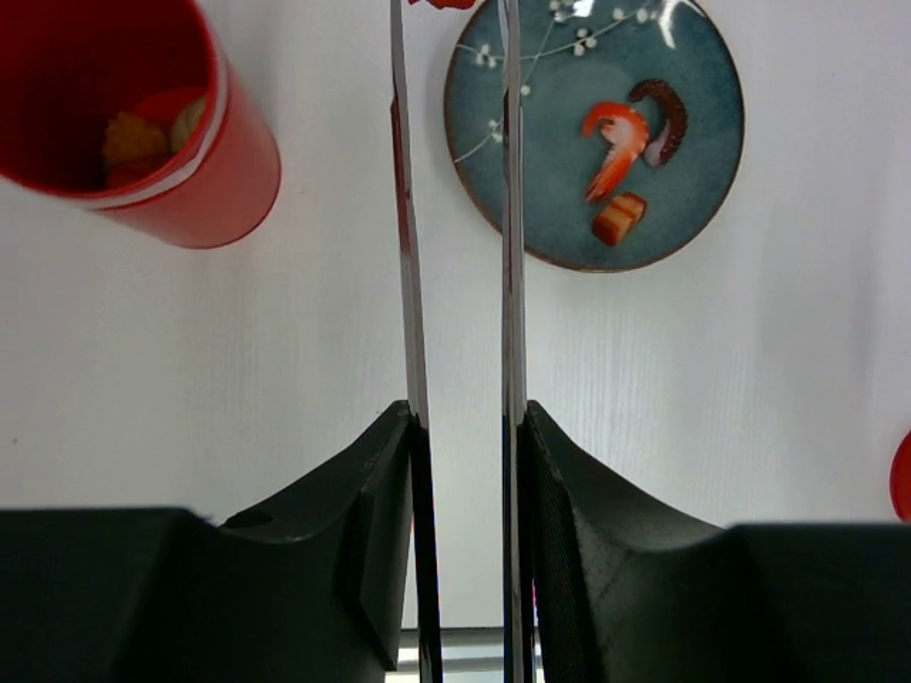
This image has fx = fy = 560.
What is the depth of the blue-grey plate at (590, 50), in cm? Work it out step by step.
Real size ≈ 15.3 cm
Edges: (526, 136), (743, 133)
Size in pixels = √((743 − 526)² + (136 − 133)²) = 217 px
Depth = focal length × real size ÷ size in pixels = 560 × 15.3 ÷ 217 = 39.5 cm
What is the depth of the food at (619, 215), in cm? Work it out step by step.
Real size ≈ 3.9 cm
Edges: (598, 237), (639, 196)
Size in pixels = √((639 − 598)² + (237 − 196)²) = 58 px
Depth = focal length × real size ÷ size in pixels = 560 × 3.9 ÷ 58 = 37.7 cm
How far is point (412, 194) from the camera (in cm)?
38.2
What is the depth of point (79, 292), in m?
0.356
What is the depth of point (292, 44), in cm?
36.8
